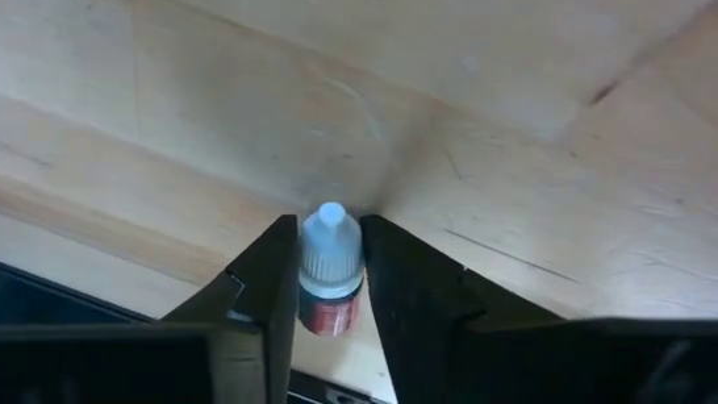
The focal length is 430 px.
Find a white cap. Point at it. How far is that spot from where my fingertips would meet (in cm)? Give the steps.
Where the fingertips would meet: pixel (339, 239), depth ≈ 10.9 cm
White cap: pixel (332, 237), depth ≈ 9.8 cm
Ahead = object depth − fingertip depth = 9.8 − 10.9 = -1.1 cm
Right of the fingertips ≈ -0.3 cm
Down from the fingertips ≈ -0.2 cm
Straight-line distance = √(ahead² + right² + down²) = √((-1.1)² + (-0.3)² + (-0.2)²) = 1.2 cm
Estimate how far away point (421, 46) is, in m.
0.068
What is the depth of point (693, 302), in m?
0.097
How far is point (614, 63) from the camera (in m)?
0.062
